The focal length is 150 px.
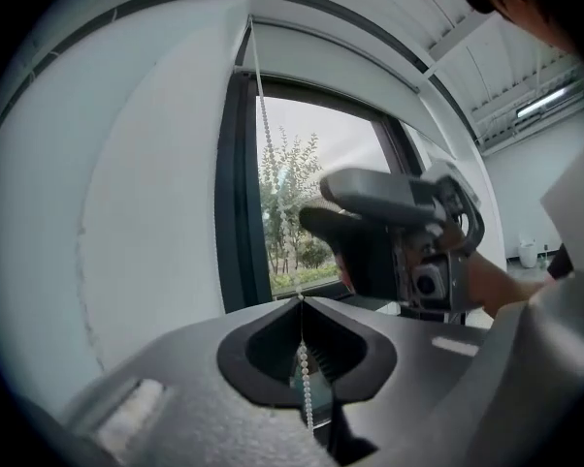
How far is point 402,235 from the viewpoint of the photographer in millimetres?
113

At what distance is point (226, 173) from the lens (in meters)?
0.27

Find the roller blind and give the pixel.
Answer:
(325,56)

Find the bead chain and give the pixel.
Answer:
(305,366)

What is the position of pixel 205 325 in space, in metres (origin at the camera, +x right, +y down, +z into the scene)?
(-0.046, 0.049, 0.065)

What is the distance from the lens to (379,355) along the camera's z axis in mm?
41

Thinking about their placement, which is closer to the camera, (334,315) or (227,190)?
(334,315)

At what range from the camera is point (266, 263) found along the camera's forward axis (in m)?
0.29

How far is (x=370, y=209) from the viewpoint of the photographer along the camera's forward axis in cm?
7.9

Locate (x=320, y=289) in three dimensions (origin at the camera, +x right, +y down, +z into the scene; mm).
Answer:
(66, 131, 326)

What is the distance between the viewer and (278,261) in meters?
0.33

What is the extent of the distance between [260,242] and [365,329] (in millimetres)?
261

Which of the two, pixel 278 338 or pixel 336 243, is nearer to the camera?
pixel 278 338

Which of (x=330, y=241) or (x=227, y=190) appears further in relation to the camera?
(x=227, y=190)

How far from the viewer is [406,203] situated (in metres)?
0.07

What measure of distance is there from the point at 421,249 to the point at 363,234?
0.05m

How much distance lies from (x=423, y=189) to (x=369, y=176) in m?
0.04

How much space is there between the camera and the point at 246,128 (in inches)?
13.27

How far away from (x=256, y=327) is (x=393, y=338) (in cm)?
6.5
